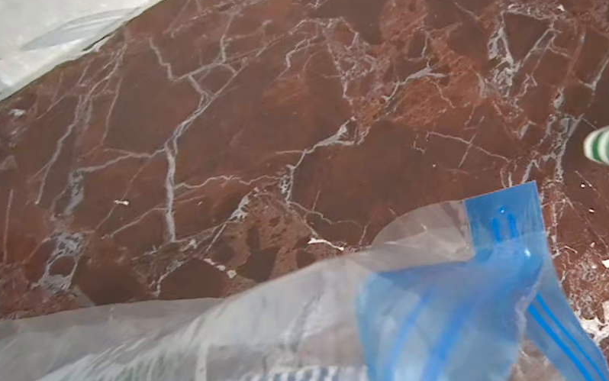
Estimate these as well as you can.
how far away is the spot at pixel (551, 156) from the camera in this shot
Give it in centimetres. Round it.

34

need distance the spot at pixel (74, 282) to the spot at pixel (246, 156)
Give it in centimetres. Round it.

15

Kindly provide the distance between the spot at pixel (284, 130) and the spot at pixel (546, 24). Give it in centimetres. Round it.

22

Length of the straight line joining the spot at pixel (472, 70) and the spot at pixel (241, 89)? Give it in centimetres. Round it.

19

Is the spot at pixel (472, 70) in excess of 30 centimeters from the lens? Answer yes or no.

Yes

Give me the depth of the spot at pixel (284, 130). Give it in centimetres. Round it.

43

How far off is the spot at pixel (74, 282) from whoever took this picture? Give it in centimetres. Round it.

43

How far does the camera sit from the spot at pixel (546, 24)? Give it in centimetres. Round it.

39

